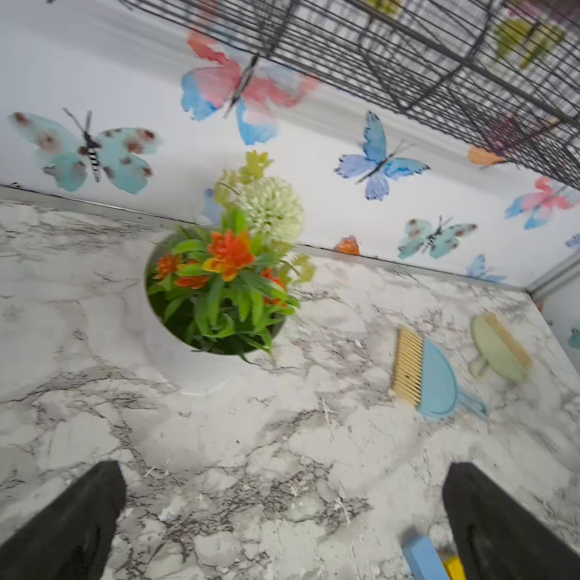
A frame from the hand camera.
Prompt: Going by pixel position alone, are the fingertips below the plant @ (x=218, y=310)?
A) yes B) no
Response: A) yes

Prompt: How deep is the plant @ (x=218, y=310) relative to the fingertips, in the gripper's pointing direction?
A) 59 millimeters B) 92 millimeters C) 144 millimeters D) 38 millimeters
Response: C) 144 millimeters

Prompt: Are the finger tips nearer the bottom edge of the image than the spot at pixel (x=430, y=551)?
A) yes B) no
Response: B) no

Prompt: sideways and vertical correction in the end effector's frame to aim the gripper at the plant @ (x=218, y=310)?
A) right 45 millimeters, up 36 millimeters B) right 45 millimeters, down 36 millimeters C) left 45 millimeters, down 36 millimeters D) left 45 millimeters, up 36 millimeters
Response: C) left 45 millimeters, down 36 millimeters

